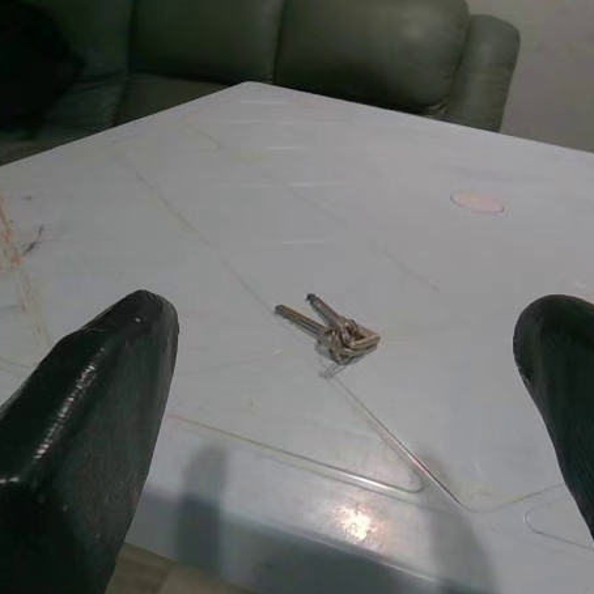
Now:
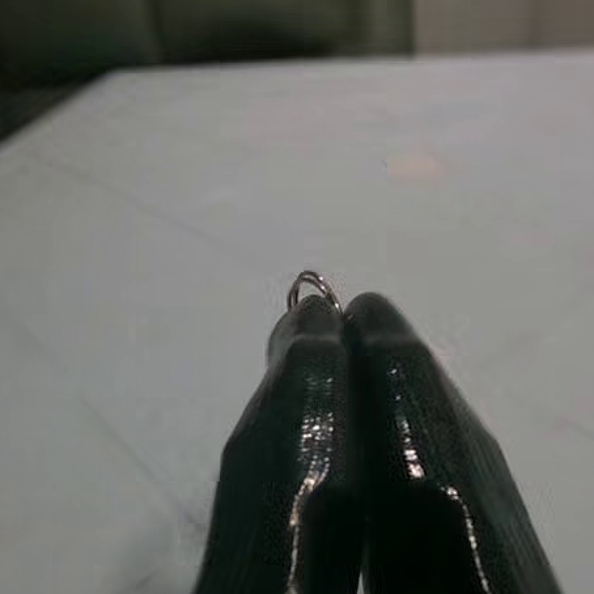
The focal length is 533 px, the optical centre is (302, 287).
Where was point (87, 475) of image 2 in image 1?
[240, 300]
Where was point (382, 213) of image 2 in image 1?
[448, 225]
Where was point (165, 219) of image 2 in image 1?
[289, 188]
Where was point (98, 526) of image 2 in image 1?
[248, 322]
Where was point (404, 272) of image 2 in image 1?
[455, 260]
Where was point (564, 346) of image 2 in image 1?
hidden
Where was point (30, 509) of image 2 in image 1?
[207, 306]
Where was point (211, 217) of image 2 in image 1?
[322, 195]
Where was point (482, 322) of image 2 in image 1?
[501, 298]
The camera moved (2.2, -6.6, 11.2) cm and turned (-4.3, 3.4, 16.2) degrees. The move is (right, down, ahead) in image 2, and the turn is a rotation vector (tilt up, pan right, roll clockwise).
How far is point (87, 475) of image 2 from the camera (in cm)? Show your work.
In image 1: (240, 300)
Lens distortion: small
With the camera's turn undone = (240, 300) rotated by (4.3, -3.4, -16.2) degrees = (209, 282)
Parallax in y = 282 - 475 = -193 px
Pixels from centre = 282 - 287 = -5 px
Depth = (focal length × move down - pixels from centre × move ahead) / parallax = (533 × (-6.6) - (-5) × 11.2) / (-193) = (-3517.8 - (-56)) / (-193) = -3461.8 / (-193) = 17.9 cm
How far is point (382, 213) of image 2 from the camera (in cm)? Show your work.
In image 1: (448, 225)
Lens distortion: small
With the camera's turn undone = (448, 225) rotated by (4.3, -3.4, -16.2) degrees = (388, 152)
Parallax in y = 152 - 213 = -61 px
Pixels from centre = 152 - 287 = -135 px
Depth = (focal length × move down - pixels from centre × move ahead) / parallax = (533 × (-6.6) - (-135) × 11.2) / (-61) = (-3517.8 - (-1512)) / (-61) = -2005.8 / (-61) = 32.9 cm
